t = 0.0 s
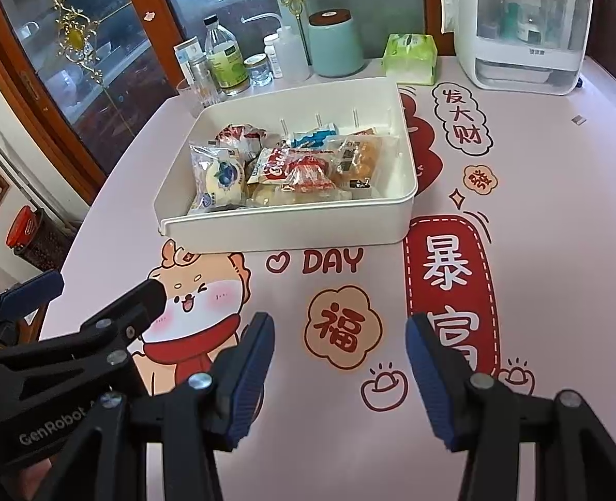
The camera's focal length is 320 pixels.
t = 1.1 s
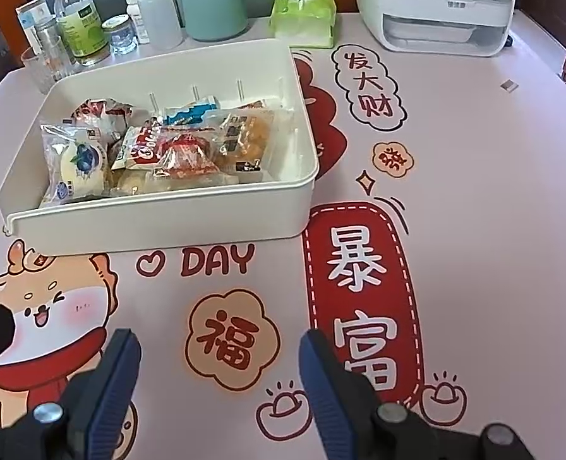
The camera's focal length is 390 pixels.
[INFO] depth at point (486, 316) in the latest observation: 31.4 cm.
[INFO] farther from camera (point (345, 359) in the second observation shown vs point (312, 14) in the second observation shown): Point (312, 14) in the second observation shown.
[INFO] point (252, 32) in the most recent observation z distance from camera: 62.3 cm.
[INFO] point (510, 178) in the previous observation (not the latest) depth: 36.0 cm.
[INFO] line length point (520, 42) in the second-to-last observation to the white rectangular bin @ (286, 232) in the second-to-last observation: 50.5 cm.
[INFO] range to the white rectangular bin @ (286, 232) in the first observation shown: 34.5 cm.
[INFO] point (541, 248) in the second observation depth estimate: 35.0 cm.
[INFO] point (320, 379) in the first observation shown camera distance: 29.5 cm.
